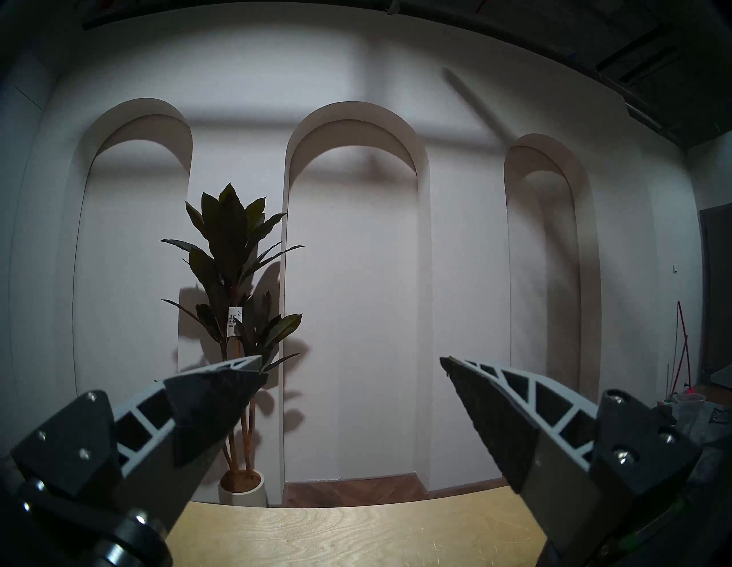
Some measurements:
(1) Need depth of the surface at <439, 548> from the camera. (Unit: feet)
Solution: 1.0ft.
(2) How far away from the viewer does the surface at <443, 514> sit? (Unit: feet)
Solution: 1.2ft.
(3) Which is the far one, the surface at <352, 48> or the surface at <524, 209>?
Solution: The surface at <524, 209>.
